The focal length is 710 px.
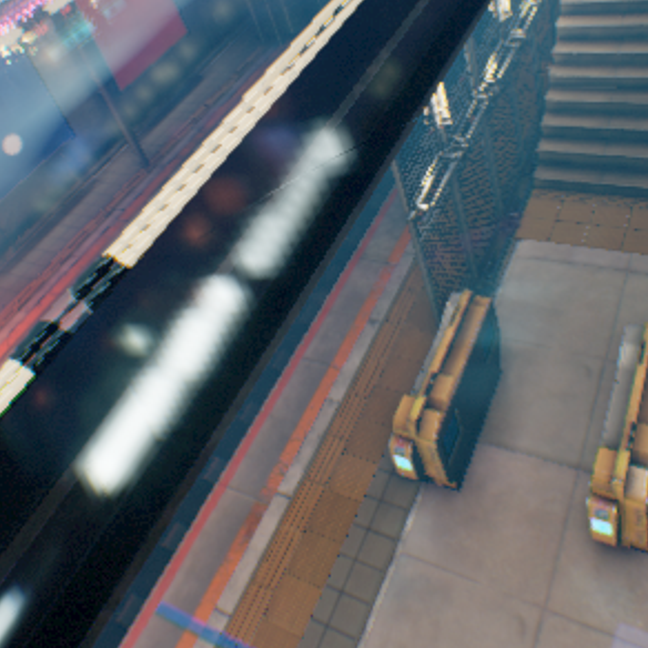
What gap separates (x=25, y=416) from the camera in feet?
3.70

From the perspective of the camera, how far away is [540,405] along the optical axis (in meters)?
8.93

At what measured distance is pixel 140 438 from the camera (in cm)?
128

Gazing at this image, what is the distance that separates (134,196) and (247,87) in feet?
13.5

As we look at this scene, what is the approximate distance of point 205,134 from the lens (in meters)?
15.4

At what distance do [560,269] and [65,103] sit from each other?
35.0 feet

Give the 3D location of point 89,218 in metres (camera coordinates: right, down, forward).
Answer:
(-4.82, -2.25, 14.43)

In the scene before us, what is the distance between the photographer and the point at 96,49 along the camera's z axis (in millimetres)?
14099

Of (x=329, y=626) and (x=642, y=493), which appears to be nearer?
(x=642, y=493)

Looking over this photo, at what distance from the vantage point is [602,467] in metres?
6.86

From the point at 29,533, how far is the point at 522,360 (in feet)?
29.1

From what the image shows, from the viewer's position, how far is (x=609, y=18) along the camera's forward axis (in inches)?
422

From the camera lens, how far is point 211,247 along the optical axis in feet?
4.15

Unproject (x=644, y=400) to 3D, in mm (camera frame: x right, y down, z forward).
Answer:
(3092, 657, 7191)

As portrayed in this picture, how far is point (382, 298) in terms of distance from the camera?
35.3ft

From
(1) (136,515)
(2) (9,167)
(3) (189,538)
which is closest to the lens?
(1) (136,515)

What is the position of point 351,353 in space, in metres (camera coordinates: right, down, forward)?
(0.38, 0.32, 10.28)

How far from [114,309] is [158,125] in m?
16.2

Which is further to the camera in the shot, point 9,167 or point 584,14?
point 9,167

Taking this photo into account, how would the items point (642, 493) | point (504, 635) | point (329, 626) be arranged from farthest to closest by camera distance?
point (329, 626)
point (504, 635)
point (642, 493)

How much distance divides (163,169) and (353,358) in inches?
282

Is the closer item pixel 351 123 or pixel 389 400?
pixel 351 123

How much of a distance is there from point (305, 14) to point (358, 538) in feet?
44.4
